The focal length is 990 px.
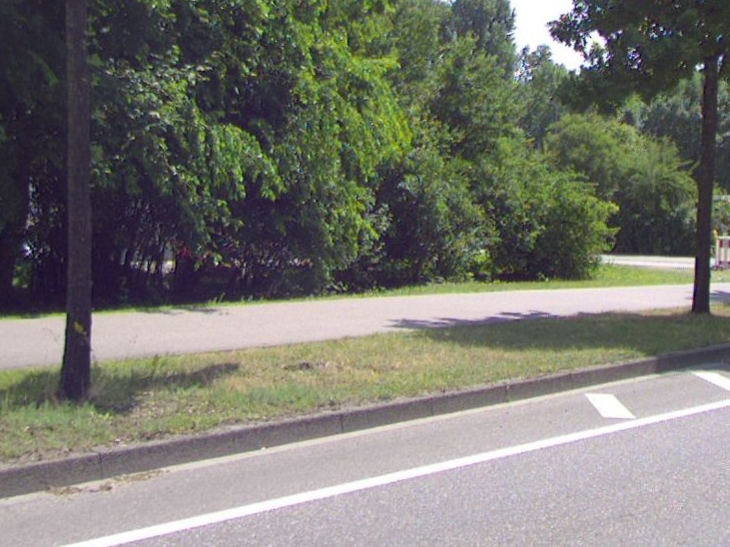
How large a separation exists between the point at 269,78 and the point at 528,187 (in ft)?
32.6

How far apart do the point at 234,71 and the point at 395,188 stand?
25.4ft

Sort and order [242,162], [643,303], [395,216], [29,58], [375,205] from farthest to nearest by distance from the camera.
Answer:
[395,216] → [375,205] → [643,303] → [242,162] → [29,58]

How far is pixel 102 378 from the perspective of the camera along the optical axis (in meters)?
8.13

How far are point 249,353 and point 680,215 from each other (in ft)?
141

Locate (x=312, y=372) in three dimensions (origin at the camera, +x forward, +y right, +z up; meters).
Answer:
(8.65, -0.47, -0.82)

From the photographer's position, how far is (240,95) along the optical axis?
64.8 feet

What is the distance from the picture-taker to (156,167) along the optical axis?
14214mm

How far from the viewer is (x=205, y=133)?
15.5 meters

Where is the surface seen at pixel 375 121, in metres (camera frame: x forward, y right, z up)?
(19.41, 0.20, 2.88)

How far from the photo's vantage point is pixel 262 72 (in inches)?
700

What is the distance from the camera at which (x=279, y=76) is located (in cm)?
1813

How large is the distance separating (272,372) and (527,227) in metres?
17.2

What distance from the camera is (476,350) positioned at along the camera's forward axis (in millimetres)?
10411

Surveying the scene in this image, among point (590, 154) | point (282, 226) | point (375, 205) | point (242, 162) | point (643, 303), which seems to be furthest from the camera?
point (590, 154)

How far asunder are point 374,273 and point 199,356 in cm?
1281

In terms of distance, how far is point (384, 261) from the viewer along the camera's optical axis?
22972mm

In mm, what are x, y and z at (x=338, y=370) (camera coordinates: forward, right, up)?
(8778, -250, -817)

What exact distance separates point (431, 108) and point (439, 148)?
7.01 ft

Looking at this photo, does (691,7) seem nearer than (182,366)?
No

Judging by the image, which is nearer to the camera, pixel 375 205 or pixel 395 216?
pixel 375 205

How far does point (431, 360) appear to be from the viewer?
952 cm

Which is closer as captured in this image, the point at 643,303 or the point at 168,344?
the point at 168,344
